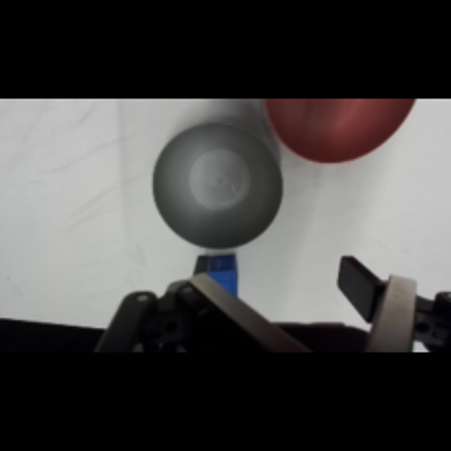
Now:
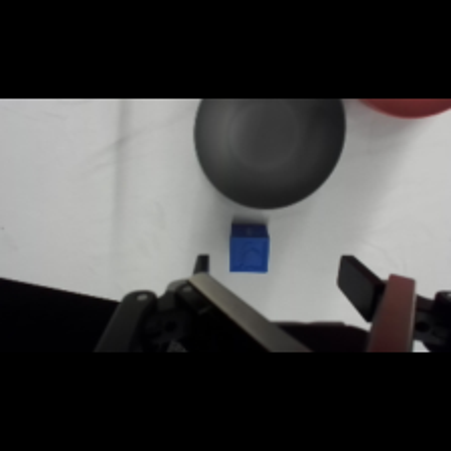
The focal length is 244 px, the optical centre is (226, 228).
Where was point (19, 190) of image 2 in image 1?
[14, 243]
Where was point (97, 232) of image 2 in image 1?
[86, 273]
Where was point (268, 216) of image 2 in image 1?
[235, 250]
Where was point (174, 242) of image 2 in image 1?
[154, 277]
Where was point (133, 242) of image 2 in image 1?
[119, 280]
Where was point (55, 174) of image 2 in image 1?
[43, 228]
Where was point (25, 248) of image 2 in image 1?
[24, 291]
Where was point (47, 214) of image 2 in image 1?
[40, 261]
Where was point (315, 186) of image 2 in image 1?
[265, 229]
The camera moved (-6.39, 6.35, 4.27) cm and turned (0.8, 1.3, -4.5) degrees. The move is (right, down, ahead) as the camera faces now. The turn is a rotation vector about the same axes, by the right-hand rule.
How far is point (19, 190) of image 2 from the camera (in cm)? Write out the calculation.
Same point in image 1: (14, 243)
Lens distortion: small
Without the rotation = (14, 243) rotated by (-0.8, -1.3, 4.5) degrees = (3, 230)
Shift in y = 230 − 190 = 40 px
Pixels from centre = 230 − 228 = 2 px
Depth = (focal length × move down − pixels from centre × move ahead) / shift = (244 × 6.35 − 2 × 4.27) / 40 = (1549.4 − 8.54) / 40 = 1540.86 / 40 = 38.5 cm
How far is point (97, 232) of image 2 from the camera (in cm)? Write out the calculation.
Same point in image 1: (86, 273)
Lens distortion: small
Without the rotation = (86, 273) rotated by (-0.8, -1.3, 4.5) degrees = (75, 266)
Shift in y = 266 − 232 = 34 px
Pixels from centre = 266 − 228 = 38 px
Depth = (focal length × move down − pixels from centre × move ahead) / shift = (244 × 6.35 − 38 × 4.27) / 34 = (1549.4 − 162.26) / 34 = 1387.14 / 34 = 40.8 cm
